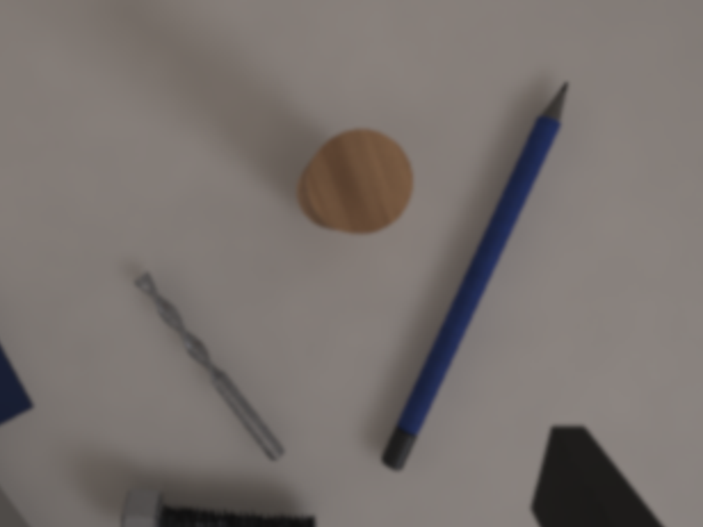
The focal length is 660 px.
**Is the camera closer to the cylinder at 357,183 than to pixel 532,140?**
Yes

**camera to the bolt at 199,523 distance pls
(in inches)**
Maybe 8.8 inches.

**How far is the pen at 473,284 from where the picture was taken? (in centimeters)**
23.4 centimeters or so.

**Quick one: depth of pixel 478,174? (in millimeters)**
Roughly 240 millimeters.

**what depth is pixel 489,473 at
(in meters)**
Maybe 0.248 meters.

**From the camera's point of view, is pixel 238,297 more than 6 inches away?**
Yes

